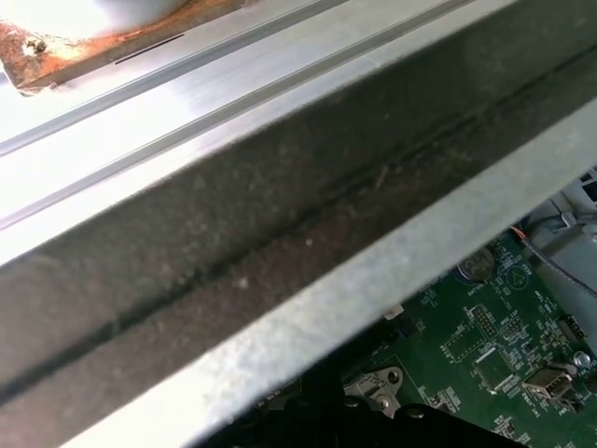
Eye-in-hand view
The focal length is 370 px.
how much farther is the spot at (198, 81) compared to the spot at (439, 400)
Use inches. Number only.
1.9
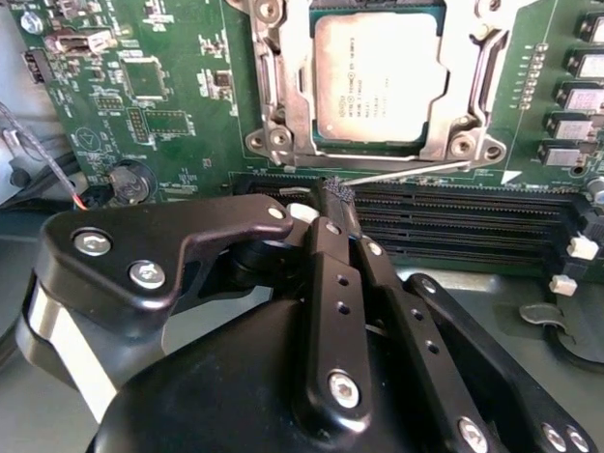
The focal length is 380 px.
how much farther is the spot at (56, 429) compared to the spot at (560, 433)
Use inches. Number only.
2.2
